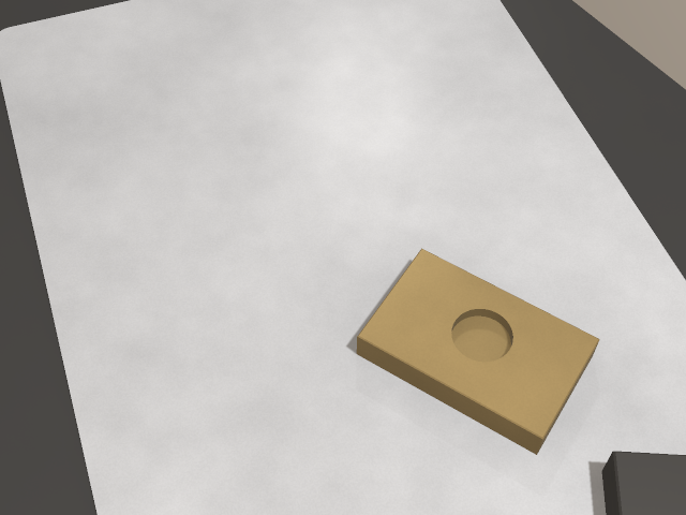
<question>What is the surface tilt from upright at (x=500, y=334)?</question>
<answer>89 degrees.</answer>
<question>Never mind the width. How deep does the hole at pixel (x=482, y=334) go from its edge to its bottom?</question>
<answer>6 mm.</answer>
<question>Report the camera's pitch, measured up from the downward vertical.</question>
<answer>35 degrees.</answer>
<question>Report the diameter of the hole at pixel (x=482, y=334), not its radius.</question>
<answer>26 mm.</answer>
